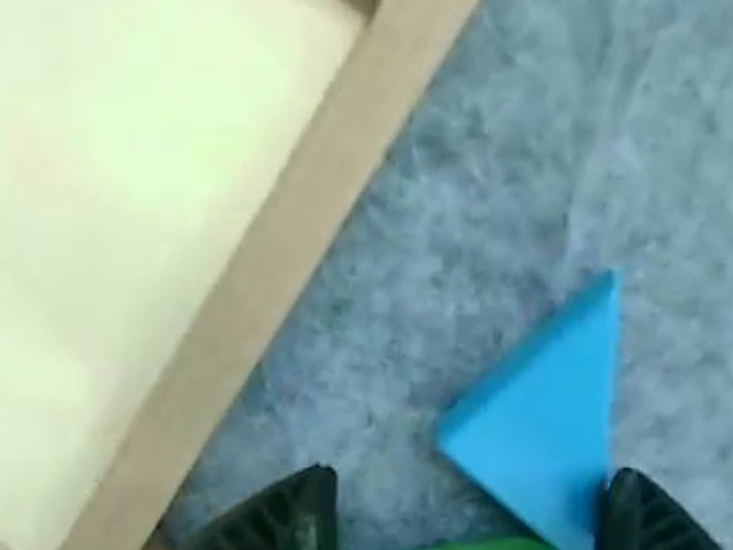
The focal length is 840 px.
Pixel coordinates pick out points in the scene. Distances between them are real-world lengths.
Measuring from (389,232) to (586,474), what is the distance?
0.045 metres

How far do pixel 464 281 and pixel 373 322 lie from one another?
0.015m

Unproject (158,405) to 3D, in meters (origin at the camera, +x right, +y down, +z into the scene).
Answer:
(-0.030, 0.019, 0.123)

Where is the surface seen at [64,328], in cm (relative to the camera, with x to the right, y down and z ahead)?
(-4.4, 0.8, 12.4)

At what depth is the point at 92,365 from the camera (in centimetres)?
12.5

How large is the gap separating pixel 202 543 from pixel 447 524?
4.5 cm

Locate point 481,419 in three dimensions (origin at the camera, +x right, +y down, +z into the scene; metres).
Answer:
(0.016, 0.020, 0.117)

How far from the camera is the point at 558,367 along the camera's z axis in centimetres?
11.5

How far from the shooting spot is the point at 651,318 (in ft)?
0.400

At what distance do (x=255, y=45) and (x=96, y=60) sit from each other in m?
0.022

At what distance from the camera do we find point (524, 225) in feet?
0.390

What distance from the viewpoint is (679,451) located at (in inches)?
5.03

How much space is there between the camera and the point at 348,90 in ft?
0.364

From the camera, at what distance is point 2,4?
116 mm

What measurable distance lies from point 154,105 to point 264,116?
0.050 feet

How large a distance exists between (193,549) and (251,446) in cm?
2.9

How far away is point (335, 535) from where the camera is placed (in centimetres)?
12.5

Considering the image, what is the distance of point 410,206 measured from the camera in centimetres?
11.9
